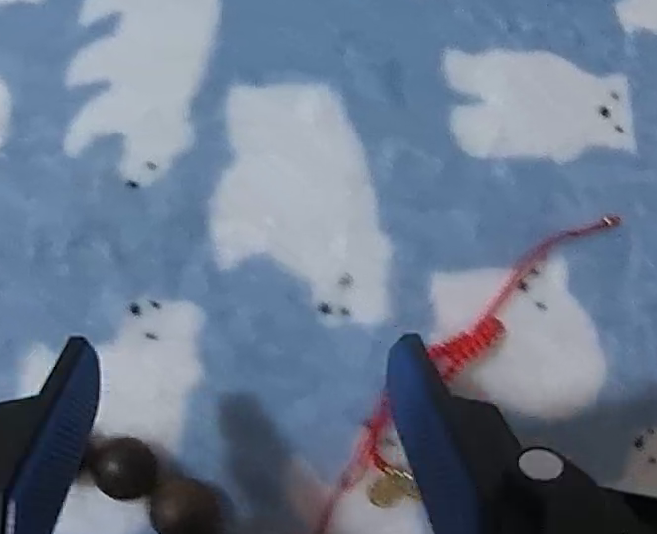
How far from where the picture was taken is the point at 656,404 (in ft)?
0.607

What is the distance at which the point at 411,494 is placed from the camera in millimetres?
172

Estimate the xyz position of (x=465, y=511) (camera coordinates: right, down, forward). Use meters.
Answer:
(0.020, 0.035, 0.082)

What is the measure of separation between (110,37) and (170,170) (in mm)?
54

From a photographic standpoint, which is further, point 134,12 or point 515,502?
point 134,12

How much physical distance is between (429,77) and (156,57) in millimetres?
92

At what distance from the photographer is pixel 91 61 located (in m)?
0.185

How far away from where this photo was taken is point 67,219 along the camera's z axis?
0.576ft

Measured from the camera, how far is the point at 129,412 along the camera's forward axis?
168 mm

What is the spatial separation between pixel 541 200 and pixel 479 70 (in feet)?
0.162

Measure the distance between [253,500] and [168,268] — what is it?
73 millimetres

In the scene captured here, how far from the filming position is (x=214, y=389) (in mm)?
172

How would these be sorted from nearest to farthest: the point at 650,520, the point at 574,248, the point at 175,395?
the point at 650,520
the point at 175,395
the point at 574,248

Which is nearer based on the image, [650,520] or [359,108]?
[650,520]

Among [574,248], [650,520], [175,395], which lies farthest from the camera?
[574,248]

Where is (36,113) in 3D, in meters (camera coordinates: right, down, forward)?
(-0.096, -0.049, 0.180)

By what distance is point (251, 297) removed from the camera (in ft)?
0.584

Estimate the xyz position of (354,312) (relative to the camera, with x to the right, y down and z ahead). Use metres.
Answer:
(0.008, 0.013, 0.181)

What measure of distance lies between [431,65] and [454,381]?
4.06 inches

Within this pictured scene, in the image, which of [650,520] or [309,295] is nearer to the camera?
[650,520]

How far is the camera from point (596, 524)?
0.072 m

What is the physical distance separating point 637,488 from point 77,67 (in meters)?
0.237

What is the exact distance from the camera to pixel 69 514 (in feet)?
0.531
